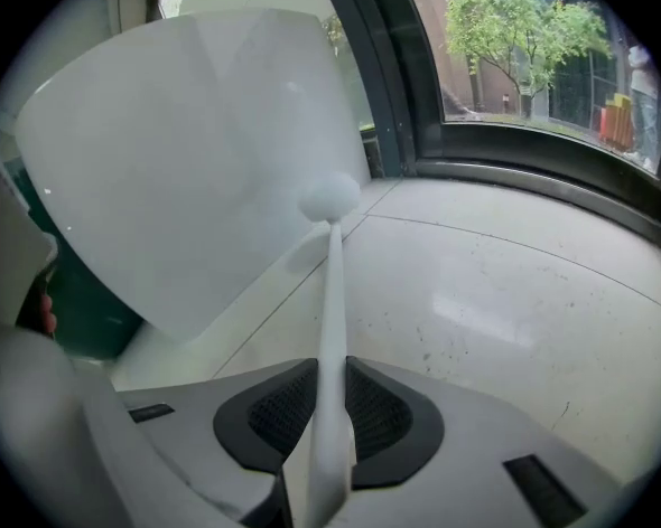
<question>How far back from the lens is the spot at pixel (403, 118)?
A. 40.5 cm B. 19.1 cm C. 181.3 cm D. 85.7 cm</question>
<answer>A. 40.5 cm</answer>
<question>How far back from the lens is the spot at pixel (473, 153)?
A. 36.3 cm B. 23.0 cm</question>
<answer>A. 36.3 cm</answer>
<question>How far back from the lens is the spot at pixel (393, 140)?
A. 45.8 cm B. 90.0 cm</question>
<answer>A. 45.8 cm</answer>
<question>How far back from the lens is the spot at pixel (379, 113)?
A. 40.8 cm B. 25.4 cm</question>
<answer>A. 40.8 cm</answer>
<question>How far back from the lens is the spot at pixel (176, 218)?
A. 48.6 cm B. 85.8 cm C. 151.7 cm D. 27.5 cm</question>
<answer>D. 27.5 cm</answer>
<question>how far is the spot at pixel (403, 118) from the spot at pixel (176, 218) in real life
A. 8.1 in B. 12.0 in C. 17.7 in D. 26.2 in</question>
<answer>D. 26.2 in</answer>
